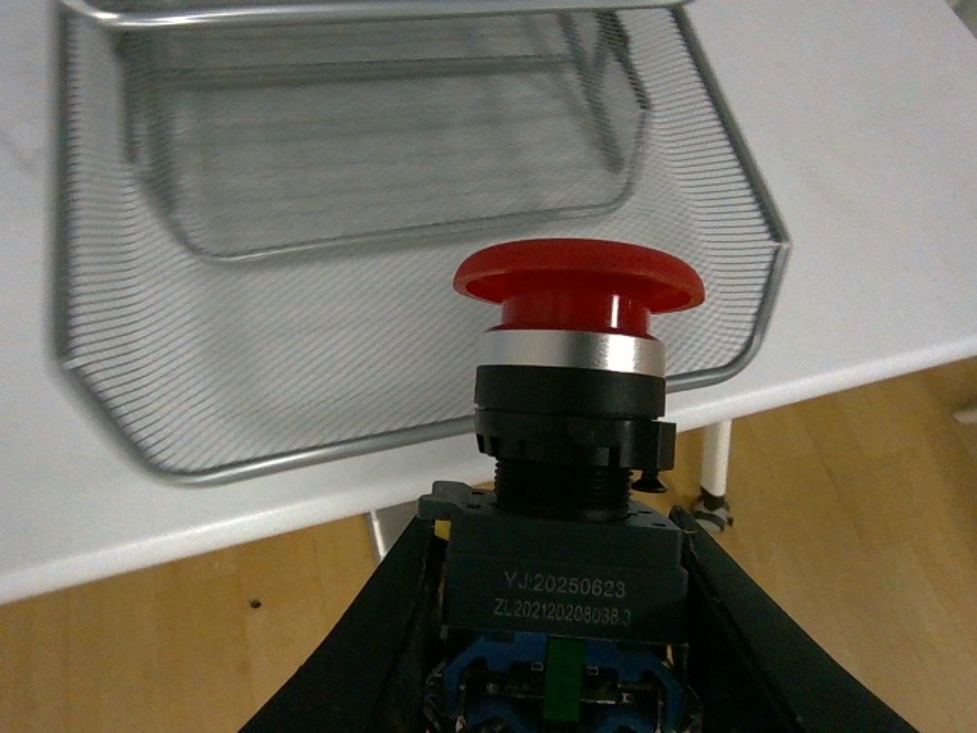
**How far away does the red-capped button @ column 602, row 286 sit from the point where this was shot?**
8.3 cm

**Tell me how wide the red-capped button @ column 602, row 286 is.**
1.2 cm

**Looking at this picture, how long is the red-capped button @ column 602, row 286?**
3.6 cm

